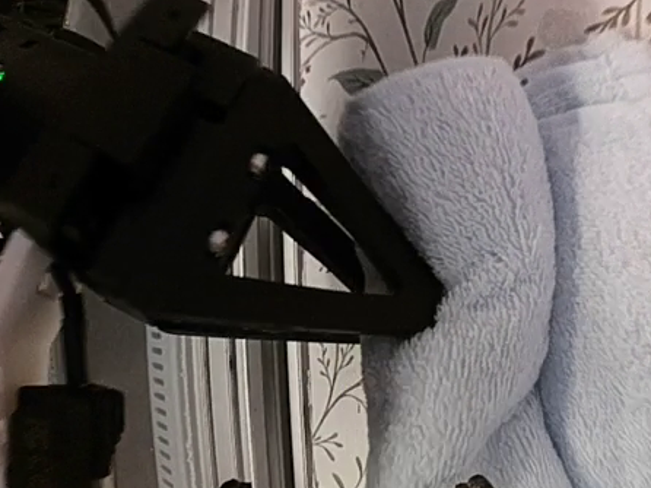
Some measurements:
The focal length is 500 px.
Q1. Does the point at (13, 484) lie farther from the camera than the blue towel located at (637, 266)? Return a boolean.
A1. False

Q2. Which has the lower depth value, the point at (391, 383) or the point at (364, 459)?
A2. The point at (391, 383)

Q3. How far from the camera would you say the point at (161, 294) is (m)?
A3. Around 0.106 m

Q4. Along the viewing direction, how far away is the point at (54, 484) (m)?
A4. Around 0.095 m

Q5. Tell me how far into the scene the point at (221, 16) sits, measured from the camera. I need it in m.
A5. Around 0.300 m

